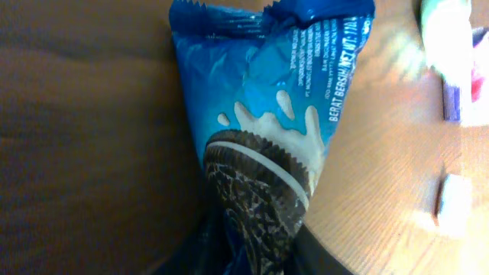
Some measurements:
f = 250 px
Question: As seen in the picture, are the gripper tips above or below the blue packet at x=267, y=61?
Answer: Below

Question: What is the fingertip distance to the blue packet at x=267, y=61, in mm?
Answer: Roughly 64 mm

